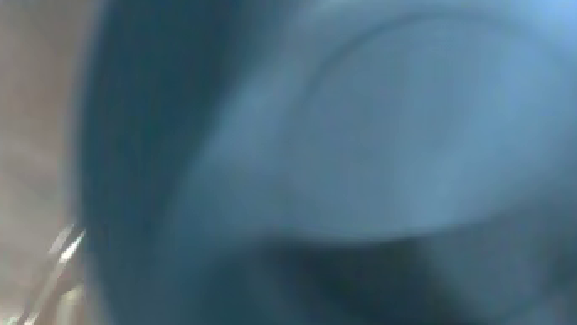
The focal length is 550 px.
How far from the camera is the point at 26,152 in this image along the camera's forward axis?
0.176 m

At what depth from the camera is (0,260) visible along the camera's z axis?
0.175 m

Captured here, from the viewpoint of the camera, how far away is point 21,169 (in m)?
0.176

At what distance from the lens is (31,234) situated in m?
0.175

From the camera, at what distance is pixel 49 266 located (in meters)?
0.175

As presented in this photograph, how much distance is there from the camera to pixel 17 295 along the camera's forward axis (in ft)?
0.574

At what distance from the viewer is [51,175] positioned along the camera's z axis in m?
0.175

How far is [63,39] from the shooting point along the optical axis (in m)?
0.176

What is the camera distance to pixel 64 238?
175 mm
